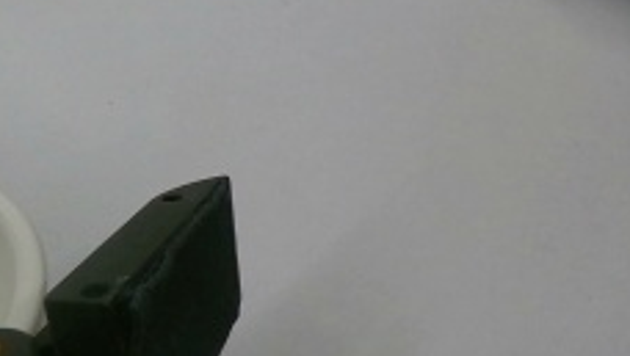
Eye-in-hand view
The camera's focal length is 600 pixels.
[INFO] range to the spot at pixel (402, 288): 19.7 centimetres
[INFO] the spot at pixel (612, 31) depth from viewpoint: 31.9 centimetres
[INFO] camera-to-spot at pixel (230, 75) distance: 24.9 centimetres
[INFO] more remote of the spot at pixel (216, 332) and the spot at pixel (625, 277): The spot at pixel (625, 277)
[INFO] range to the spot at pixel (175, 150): 22.0 centimetres
